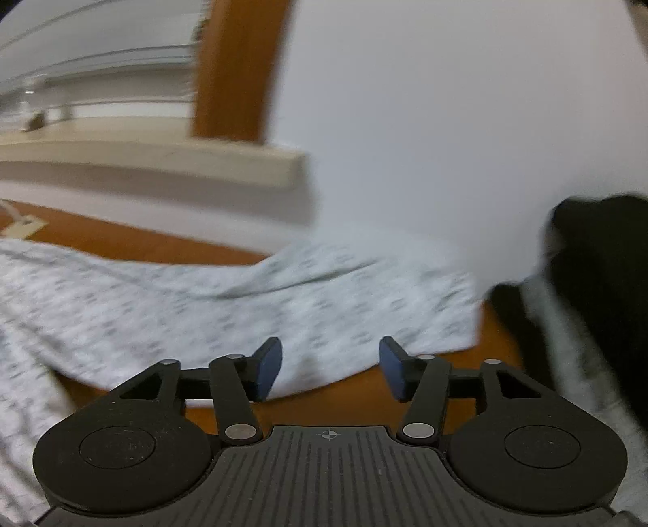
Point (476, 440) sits 5.0 cm from the camera.
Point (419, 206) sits 26.7 cm from the camera.
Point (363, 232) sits 28.4 cm from the camera.
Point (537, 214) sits 25.6 cm from the camera.
